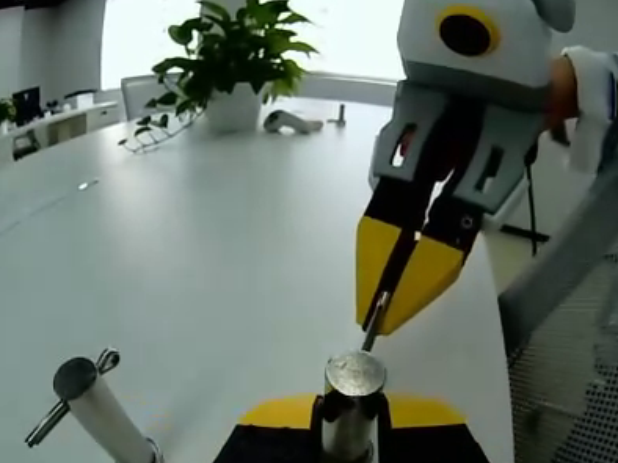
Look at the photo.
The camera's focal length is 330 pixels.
Query: Where along the depth axis is the metal pin at pixel (x=355, y=401), counting from the camera? Write numbers in words.
Result: ninety-one millimetres
Query: What is the true 3D distance from pixel (x=359, y=264) to the metal pin at pixel (x=355, y=401)? Write numbers in words.
Result: sixty-seven millimetres
Query: Of the potted plant at pixel (x=228, y=54) and the cotter pin at pixel (x=374, y=324), which one is farther from the camera?
Result: the potted plant
Query: Is pixel (x=359, y=264) set back farther from the camera than pixel (x=203, y=228)? True or false?
Result: false
Query: Pixel (x=573, y=314) — depth? Write numbers in words.
Result: one hundred seventy-four millimetres
Query: Am I right that pixel (x=298, y=7) is closer to the camera than pixel (x=610, y=94), or not? True or false?
Result: false
